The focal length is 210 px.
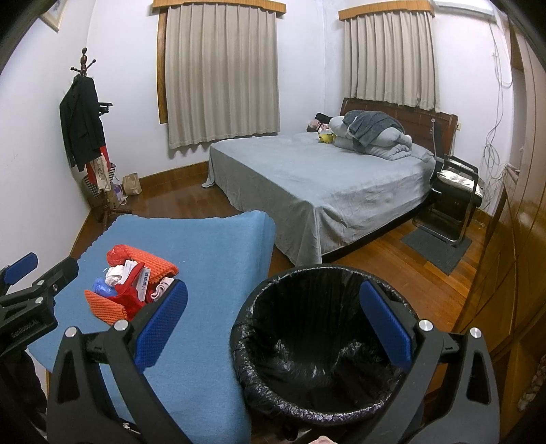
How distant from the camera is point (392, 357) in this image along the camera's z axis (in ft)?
0.216

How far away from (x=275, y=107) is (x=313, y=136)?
0.797 metres

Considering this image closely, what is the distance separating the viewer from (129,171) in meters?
2.099

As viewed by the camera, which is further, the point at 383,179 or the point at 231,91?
the point at 231,91

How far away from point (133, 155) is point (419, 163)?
3110 millimetres

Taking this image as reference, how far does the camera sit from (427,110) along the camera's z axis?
1.623m

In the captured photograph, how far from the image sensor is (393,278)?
3.387 ft

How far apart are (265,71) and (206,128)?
3.711ft

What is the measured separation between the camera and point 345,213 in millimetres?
1012

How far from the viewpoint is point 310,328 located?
454 mm

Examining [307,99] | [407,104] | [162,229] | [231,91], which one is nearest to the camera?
[162,229]

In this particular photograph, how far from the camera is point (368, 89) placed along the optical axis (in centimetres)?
217.3

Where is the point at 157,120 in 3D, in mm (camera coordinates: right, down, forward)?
(-1416, -1251, 2004)

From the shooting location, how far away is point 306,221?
943mm

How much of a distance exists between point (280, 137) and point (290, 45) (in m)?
1.636

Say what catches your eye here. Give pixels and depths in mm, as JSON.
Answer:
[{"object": "black bag", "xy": [307, 386], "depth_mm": 350}, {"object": "trash bin", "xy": [327, 341], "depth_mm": 433}]

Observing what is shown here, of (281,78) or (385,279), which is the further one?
(281,78)

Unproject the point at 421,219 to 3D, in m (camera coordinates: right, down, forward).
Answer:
(1.318, -0.042, 1.536)
